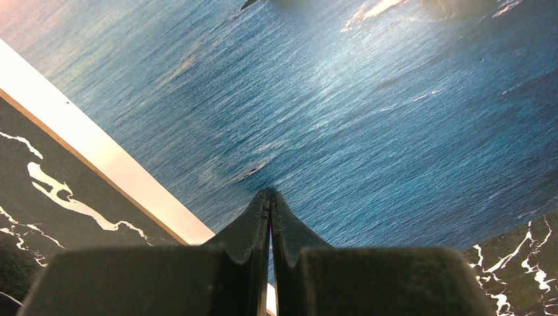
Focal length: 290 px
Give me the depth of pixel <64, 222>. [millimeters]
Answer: 151
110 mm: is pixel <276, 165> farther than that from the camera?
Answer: yep
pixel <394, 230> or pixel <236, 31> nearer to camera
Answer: pixel <236, 31>
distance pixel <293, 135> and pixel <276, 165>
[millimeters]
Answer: 18
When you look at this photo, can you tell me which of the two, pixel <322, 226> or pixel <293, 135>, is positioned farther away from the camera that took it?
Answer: pixel <322, 226>
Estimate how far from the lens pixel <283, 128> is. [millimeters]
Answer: 131
